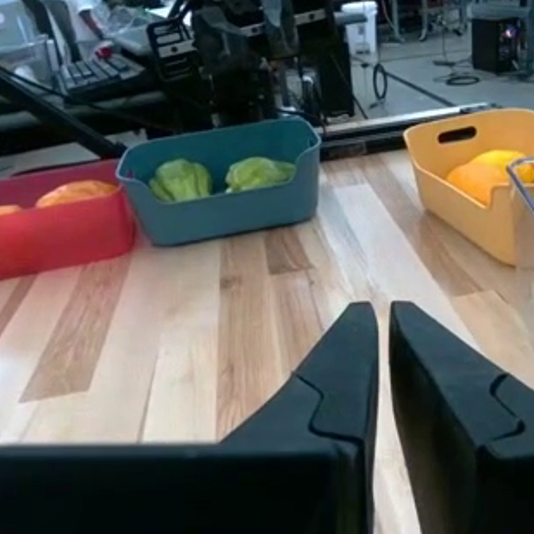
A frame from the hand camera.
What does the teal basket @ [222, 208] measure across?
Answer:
18.5 centimeters.
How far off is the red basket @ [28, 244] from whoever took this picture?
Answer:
53.1 centimeters.
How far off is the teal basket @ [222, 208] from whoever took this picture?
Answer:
55.1 centimeters.
